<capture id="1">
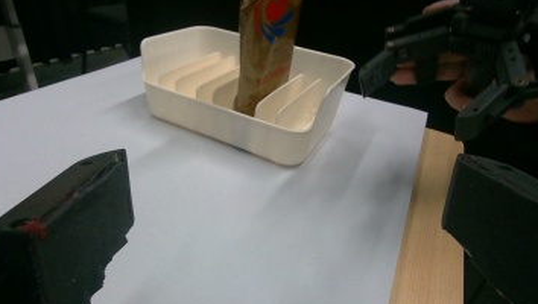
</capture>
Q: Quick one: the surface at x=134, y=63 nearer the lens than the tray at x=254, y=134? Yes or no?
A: No
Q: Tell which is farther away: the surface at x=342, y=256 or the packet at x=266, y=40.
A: The packet at x=266, y=40
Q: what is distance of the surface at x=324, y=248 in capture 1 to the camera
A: Approximately 272 millimetres
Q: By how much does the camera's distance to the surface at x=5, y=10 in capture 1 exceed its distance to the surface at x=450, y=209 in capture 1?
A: Approximately 1346 millimetres
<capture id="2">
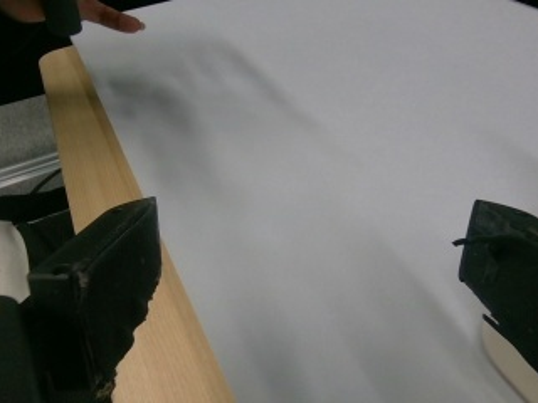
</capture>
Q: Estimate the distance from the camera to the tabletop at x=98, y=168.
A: Approximately 313 millimetres
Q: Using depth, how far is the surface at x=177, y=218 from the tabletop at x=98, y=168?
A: Approximately 110 millimetres
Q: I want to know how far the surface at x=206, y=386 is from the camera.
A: Approximately 199 millimetres
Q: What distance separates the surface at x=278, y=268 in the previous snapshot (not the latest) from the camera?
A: Approximately 250 millimetres
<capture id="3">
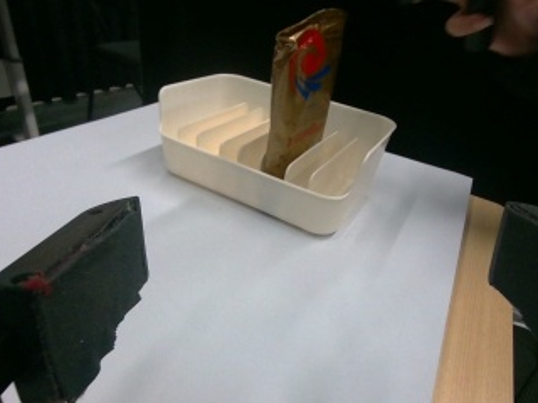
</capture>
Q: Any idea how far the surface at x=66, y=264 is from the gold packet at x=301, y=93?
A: Approximately 287 millimetres
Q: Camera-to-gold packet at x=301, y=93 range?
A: Approximately 321 millimetres
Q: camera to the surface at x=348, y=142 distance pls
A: Approximately 423 millimetres
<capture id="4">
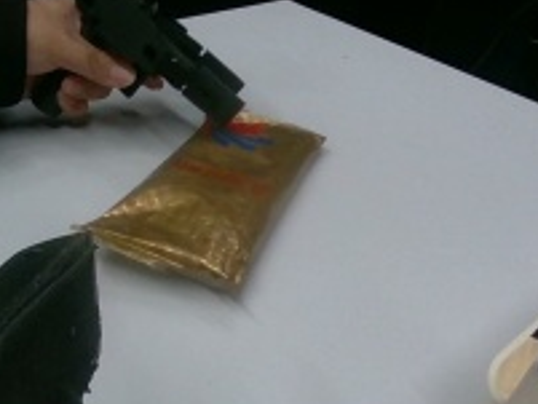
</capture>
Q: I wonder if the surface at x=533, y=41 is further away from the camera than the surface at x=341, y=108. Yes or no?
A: Yes
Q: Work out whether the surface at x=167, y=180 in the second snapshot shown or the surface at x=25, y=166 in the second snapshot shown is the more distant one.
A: The surface at x=25, y=166 in the second snapshot shown
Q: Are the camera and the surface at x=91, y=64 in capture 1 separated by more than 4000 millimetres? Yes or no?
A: No
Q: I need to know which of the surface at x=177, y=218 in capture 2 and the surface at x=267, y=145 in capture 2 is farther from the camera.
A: The surface at x=267, y=145 in capture 2
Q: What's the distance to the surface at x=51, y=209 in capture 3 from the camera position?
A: Approximately 346 millimetres
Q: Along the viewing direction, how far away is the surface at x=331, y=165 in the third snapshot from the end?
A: Approximately 278 millimetres
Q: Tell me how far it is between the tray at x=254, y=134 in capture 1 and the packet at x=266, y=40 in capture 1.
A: Approximately 96 millimetres
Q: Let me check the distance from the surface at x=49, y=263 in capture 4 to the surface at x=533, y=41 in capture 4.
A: Approximately 1911 millimetres
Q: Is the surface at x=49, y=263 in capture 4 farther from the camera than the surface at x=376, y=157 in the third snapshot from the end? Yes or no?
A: No
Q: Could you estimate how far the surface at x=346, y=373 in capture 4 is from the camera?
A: Approximately 277 millimetres
